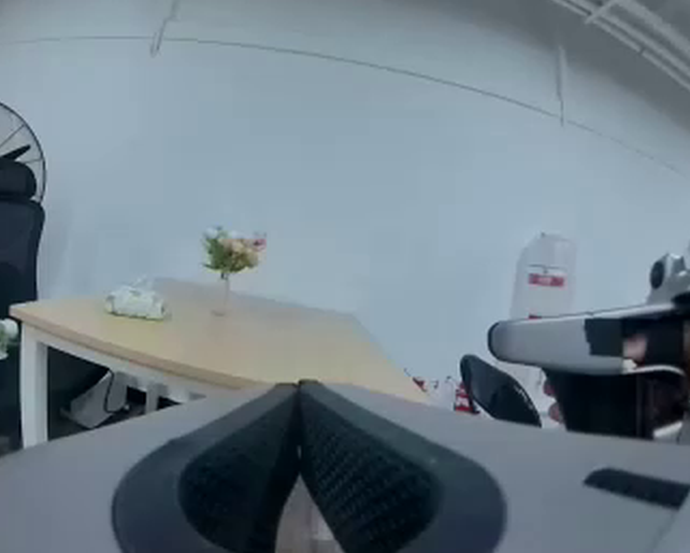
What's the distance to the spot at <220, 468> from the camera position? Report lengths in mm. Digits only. 72
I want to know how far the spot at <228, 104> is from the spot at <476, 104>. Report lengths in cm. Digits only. 144.4
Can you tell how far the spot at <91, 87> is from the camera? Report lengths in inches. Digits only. 54.5
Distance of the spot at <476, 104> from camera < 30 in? No
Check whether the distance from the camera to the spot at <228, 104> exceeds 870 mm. Yes
